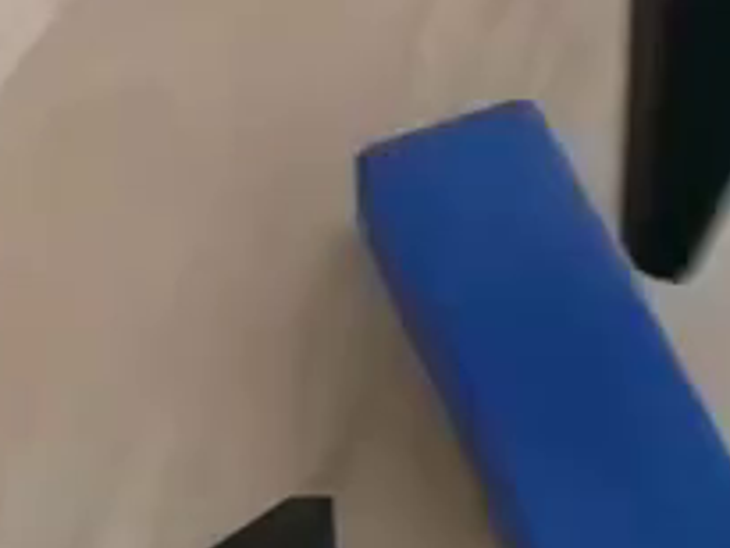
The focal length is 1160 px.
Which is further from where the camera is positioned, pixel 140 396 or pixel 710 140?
pixel 140 396

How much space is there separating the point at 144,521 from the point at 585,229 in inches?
2.40

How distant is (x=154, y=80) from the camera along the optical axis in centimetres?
17.0

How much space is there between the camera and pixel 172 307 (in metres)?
0.15

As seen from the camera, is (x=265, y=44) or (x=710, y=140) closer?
(x=710, y=140)

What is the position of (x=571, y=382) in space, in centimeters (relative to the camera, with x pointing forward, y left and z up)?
(11.9, -2.2, -1.1)

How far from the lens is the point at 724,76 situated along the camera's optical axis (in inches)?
2.59

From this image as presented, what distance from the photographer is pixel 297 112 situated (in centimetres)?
16.5

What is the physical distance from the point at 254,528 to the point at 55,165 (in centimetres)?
8.1

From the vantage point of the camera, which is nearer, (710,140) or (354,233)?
(710,140)

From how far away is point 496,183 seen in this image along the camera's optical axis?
0.434ft

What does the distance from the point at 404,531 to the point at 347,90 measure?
0.216 feet

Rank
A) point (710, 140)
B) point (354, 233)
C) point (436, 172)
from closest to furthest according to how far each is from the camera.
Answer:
point (710, 140), point (436, 172), point (354, 233)

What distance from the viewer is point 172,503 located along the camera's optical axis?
136 millimetres

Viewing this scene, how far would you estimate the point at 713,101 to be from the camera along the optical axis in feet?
0.22

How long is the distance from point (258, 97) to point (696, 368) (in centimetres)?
7.2

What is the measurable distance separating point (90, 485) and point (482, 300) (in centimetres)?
5.2

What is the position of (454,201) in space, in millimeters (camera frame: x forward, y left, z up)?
(132, -10, 8)

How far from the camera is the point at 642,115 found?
2.72 inches

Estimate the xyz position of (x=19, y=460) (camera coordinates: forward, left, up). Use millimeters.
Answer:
(141, 41, -23)

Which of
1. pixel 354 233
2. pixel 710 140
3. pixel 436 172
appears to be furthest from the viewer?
pixel 354 233

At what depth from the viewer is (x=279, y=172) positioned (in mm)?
160

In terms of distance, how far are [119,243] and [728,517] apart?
86mm
